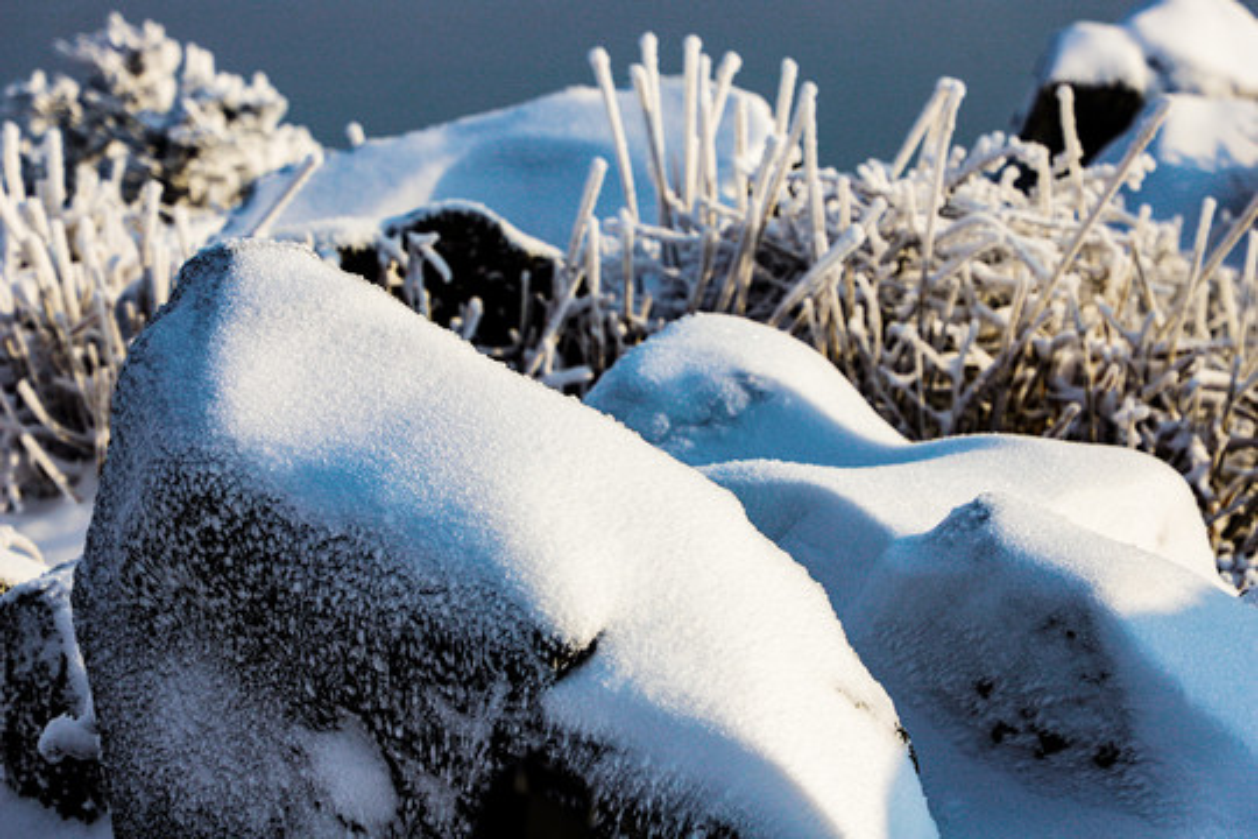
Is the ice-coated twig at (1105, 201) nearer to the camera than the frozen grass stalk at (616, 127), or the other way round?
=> ice-coated twig
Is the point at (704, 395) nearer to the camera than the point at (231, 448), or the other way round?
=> point at (231, 448)
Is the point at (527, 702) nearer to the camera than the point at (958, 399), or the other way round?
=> point at (527, 702)
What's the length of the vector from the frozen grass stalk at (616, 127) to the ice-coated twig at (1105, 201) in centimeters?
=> 82
